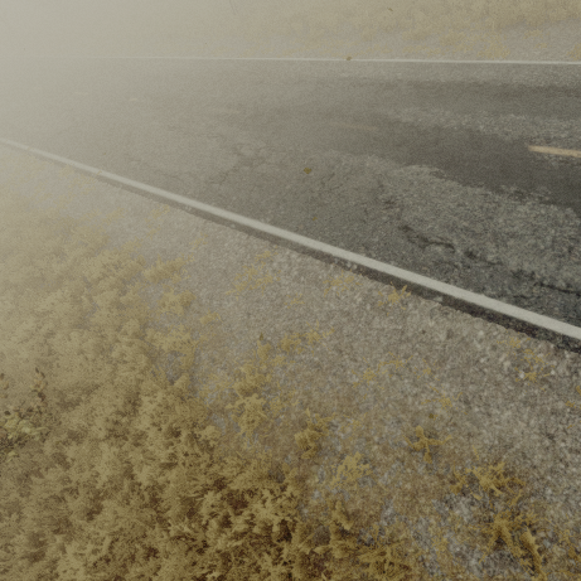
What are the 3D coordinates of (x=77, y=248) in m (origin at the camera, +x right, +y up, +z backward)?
(-5.15, 1.08, -10.43)

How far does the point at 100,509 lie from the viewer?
6577mm

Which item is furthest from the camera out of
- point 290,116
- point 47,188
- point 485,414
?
point 47,188

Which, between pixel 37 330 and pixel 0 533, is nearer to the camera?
pixel 0 533

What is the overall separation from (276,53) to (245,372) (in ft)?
44.9

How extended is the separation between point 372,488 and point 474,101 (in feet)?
27.7

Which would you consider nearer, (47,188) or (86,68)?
(47,188)

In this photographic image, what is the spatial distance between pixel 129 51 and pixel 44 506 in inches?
902

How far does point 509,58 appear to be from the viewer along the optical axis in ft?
32.0

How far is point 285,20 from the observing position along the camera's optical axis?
1716 centimetres

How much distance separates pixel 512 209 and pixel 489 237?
73 centimetres

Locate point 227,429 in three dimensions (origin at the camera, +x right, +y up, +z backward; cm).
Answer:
(-91, -206, -642)

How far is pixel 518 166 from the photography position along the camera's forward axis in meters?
7.05

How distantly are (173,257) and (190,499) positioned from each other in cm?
510

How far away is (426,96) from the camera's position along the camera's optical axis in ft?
31.3

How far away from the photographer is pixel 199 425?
6378mm

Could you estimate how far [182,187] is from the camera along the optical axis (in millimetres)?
10846

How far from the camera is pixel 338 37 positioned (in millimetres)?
14383

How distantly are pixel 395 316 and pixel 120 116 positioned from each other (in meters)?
13.9

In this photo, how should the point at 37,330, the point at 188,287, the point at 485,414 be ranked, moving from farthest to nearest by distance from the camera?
the point at 37,330, the point at 188,287, the point at 485,414

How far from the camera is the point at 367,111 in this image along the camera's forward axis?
9980 millimetres

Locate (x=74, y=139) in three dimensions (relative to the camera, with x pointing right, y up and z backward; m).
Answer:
(-7.91, 5.68, -15.46)

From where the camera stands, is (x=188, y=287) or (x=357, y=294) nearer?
(x=357, y=294)
